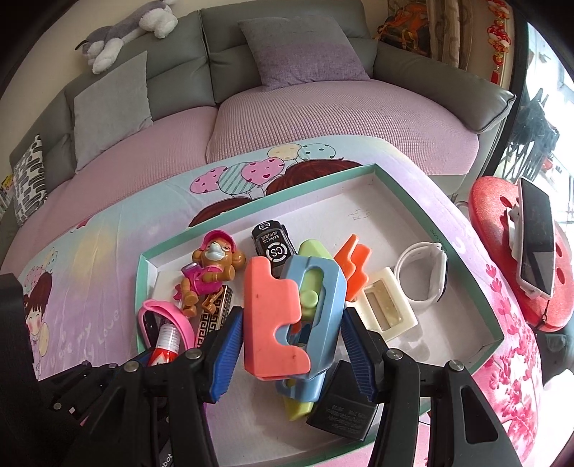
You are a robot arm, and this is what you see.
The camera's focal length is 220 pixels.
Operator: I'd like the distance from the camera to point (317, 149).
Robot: 312 millimeters or so.
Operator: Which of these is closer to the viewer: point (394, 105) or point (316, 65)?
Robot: Point (394, 105), it seems.
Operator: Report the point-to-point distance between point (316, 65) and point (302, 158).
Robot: The distance is about 561 millimeters.
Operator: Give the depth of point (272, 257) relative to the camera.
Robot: Its depth is about 179 millimeters.
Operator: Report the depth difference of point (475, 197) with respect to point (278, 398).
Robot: It's 98 millimeters farther away.
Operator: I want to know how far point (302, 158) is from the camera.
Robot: The camera is 301 millimeters from point (302, 158).
